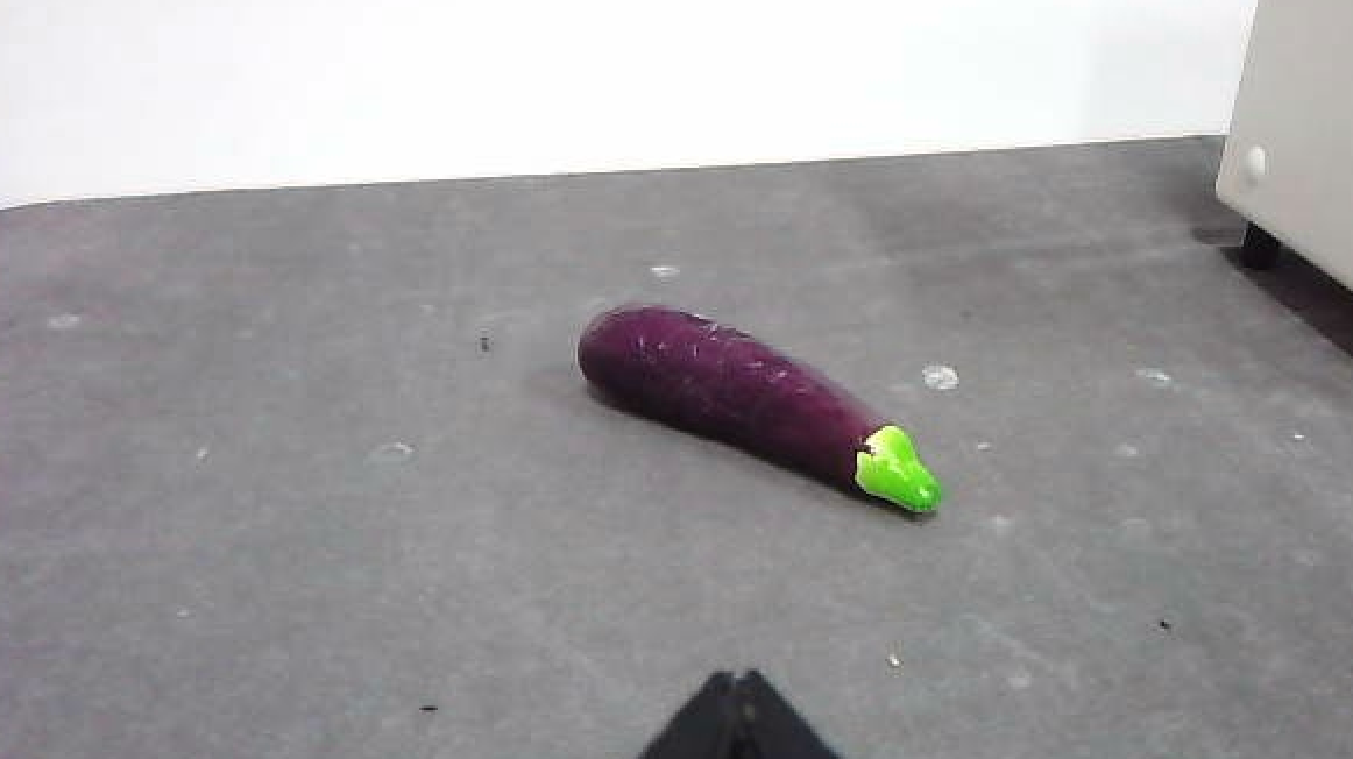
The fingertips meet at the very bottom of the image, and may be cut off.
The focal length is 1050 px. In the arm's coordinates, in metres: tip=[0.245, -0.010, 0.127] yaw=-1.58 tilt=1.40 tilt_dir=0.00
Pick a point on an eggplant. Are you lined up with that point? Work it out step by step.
Eggplant: pixel (755, 403)
Where the gripper would land if lowered straight down: below the picture
Offset right in the picture: about 0.005 m
Offset up in the picture: about 0.260 m
Picture right, in the arm's axes = (cos(yaw), sin(yaw)) = (cos(-1.58), sin(-1.58)) = (-0.009, -1.000)
Picture up, in the arm's axes = (-sin(yaw), cos(yaw)) = (1.000, -0.009)
Move = offset right * picture right + offset up * picture up = 0.005 * (-0.009, -1.000) + 0.260 * (1.000, -0.009) = (0.260, -0.007) m
Goal = tip + move = (0.245, -0.010) + (0.260, -0.007) = (0.505, -0.017) m
Length of the move = sqrt(0.260^2 + (-0.007)^2) = 0.260 m
Lined up (within 0.02 m)? 0.260 >= 0.02, so no
